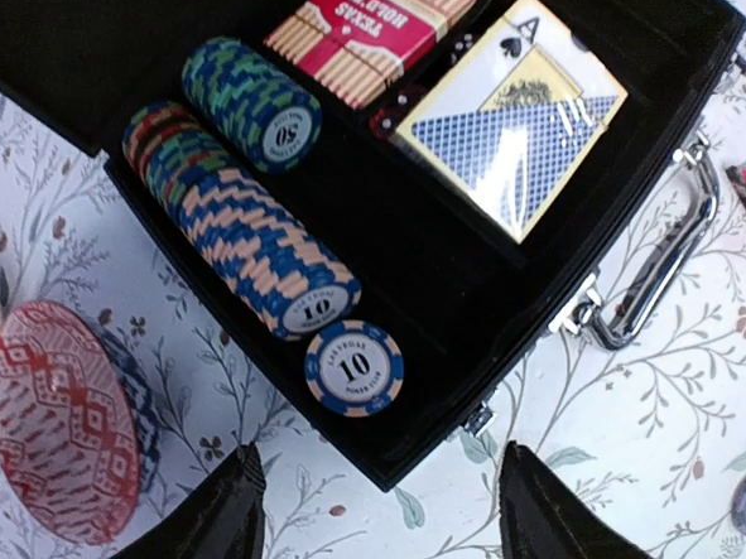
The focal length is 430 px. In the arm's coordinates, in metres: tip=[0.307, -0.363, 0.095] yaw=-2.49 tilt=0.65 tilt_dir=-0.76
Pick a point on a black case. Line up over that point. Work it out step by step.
Black case: at (90, 35)
Going straight down, the gripper lands at: (400, 422)
Gap right in the picture ≈ -0.139 m
Gap up in the picture ≈ 0.163 m
Picture right, in the arm's axes = (cos(yaw), sin(yaw)) = (cos(-2.49), sin(-2.49)) = (-0.795, -0.606)
Picture up, in the arm's axes = (-sin(yaw), cos(yaw)) = (0.606, -0.795)
Move = gap right * picture right + gap up * picture up = -0.139 * (-0.795, -0.606) + 0.163 * (0.606, -0.795) = (0.209, -0.045) m
New position = tip + move = (0.307, -0.363) + (0.209, -0.045) = (0.516, -0.408) m
Distance to move = sqrt(0.209^2 + (-0.045)^2) = 0.214 m
Lined up to begin with (within 0.02 m)? 0.214 >= 0.02, so no
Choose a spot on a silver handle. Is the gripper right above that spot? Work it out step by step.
Silver handle: at (670, 255)
Going straight down, the gripper lands at: (400, 422)
Gap right in the picture ≈ 0.122 m
Gap up in the picture ≈ 0.061 m
Picture right, in the arm's axes = (cos(yaw), sin(yaw)) = (cos(-2.49), sin(-2.49)) = (-0.795, -0.606)
Picture up, in the arm's axes = (-sin(yaw), cos(yaw)) = (0.606, -0.795)
Move = gap right * picture right + gap up * picture up = 0.122 * (-0.795, -0.606) + 0.061 * (0.606, -0.795) = (-0.060, -0.122) m
New position = tip + move = (0.307, -0.363) + (-0.060, -0.122) = (0.247, -0.485) m
Distance to move = sqrt((-0.060)^2 + (-0.122)^2) = 0.136 m
Lined up (within 0.02 m)? 0.136 >= 0.02, so no
